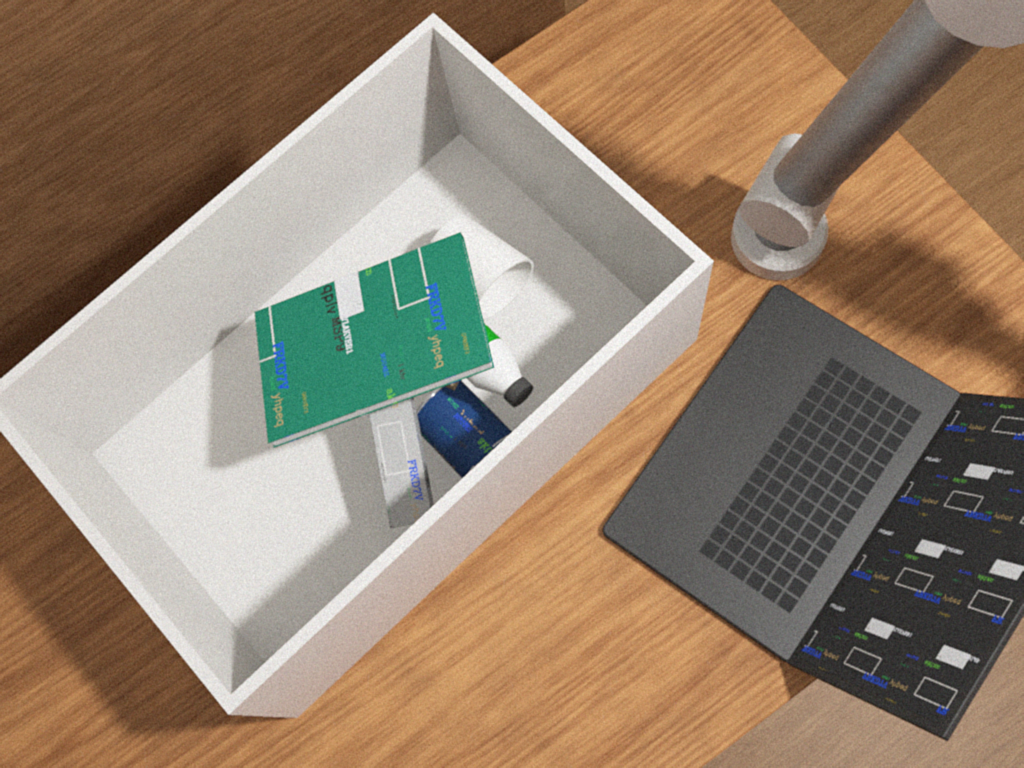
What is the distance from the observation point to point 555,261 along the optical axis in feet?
4.266

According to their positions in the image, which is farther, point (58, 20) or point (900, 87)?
point (58, 20)

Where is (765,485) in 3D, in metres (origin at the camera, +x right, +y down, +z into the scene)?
(0.272, 0.109, 1.191)

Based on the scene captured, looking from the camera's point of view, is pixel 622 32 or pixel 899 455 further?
pixel 622 32

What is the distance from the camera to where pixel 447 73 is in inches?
48.42

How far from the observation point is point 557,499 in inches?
47.99

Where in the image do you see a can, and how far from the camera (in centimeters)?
(460, 427), 117.3 centimeters

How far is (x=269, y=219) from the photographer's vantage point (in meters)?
1.195

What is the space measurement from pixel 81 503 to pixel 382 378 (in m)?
0.307

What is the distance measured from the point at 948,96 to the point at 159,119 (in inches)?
58.53

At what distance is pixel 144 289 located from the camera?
1123 millimetres

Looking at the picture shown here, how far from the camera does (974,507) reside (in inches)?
42.50

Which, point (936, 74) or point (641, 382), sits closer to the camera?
point (936, 74)

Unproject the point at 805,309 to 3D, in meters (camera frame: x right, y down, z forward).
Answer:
(0.329, -0.084, 1.247)

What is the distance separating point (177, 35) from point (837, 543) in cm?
108.6

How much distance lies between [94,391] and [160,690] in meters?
0.329

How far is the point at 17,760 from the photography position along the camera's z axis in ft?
3.890

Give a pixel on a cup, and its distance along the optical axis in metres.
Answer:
(490, 264), 1.211 metres

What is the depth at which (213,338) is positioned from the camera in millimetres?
1289
